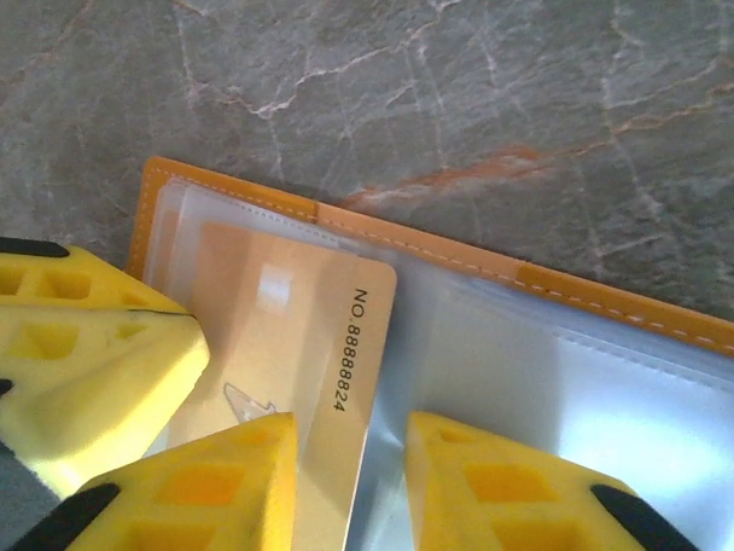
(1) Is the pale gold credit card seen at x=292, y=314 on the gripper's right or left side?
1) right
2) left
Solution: 2
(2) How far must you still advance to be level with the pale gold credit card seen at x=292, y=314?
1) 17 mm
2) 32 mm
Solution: 1
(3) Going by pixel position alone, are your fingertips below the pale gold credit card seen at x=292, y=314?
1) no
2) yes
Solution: 2
